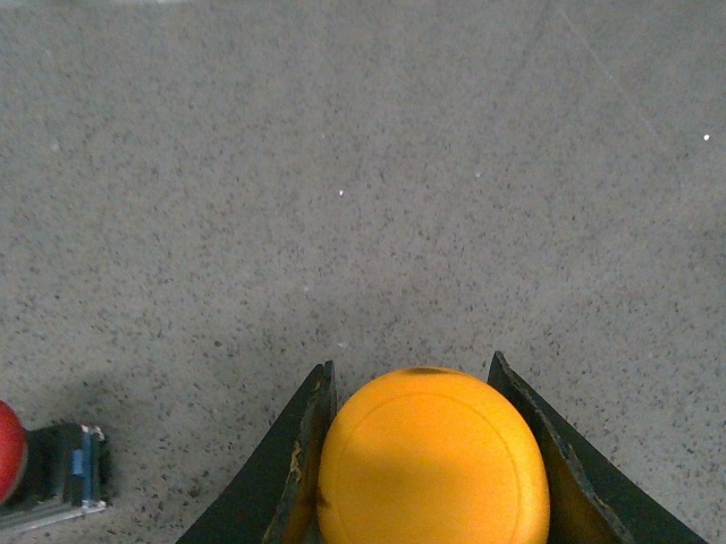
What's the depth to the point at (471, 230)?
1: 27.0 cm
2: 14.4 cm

1

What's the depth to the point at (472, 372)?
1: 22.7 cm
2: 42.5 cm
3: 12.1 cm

1

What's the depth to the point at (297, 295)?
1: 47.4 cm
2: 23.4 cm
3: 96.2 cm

2

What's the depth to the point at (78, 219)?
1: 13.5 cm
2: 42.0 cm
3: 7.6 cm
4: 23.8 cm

4

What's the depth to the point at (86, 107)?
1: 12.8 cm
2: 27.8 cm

2

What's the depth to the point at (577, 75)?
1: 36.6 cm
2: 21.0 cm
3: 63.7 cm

1

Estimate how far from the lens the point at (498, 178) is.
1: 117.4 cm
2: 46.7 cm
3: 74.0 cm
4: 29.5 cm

4

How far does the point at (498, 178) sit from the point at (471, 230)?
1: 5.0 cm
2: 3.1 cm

1

